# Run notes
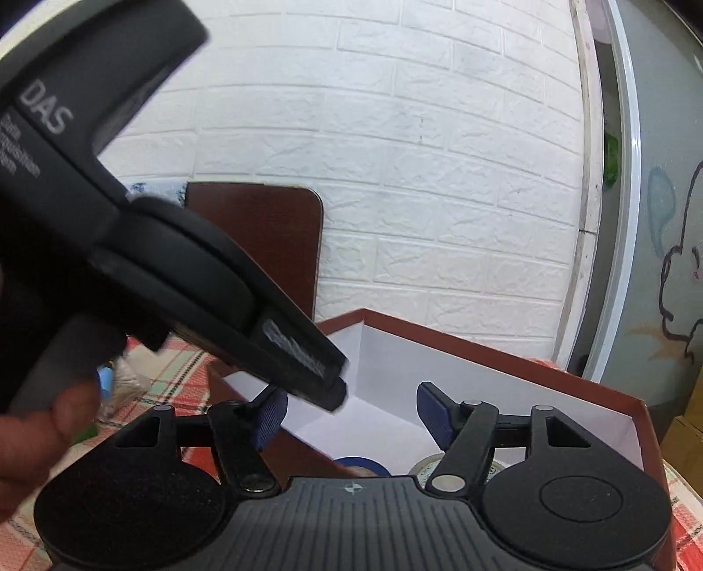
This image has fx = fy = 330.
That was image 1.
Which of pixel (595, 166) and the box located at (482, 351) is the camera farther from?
pixel (595, 166)
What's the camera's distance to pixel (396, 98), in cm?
39.1
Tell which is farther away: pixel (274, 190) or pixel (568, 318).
pixel (568, 318)
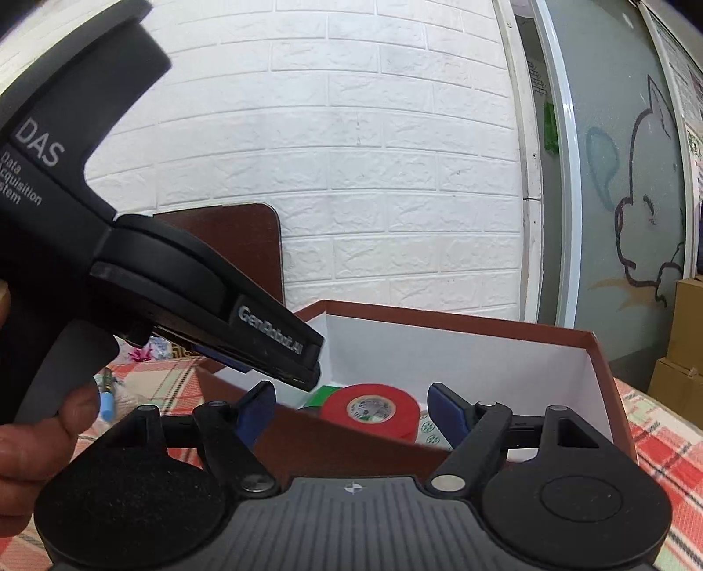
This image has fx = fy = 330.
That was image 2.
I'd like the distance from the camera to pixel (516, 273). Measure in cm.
60.1
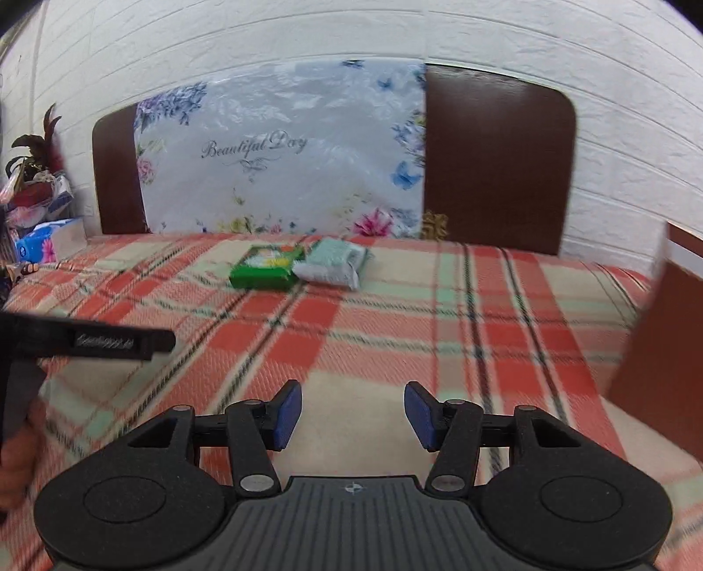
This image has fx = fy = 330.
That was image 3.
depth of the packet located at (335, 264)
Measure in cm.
27.2
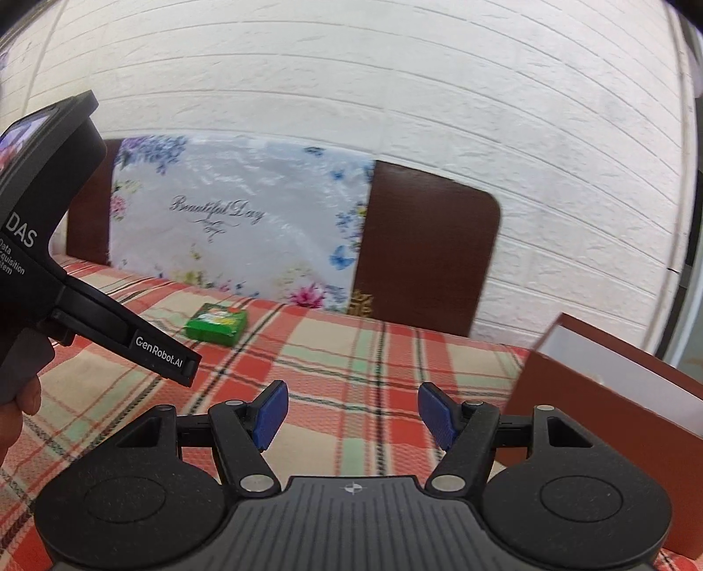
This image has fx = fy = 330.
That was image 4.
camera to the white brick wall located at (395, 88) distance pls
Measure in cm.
41.1
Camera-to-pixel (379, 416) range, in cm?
27.2
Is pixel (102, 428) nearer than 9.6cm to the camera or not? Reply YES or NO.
NO
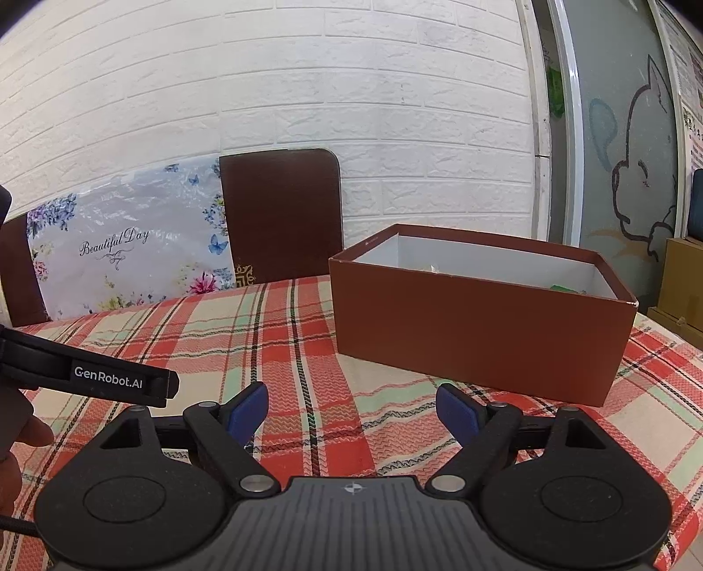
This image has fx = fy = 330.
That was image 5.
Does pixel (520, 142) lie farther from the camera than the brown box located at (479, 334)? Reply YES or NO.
YES
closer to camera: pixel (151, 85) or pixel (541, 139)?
pixel (151, 85)
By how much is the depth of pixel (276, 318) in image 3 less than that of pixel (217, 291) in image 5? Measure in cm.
30.3
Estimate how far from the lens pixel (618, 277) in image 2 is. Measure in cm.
65.8
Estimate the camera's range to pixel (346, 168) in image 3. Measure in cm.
38.7
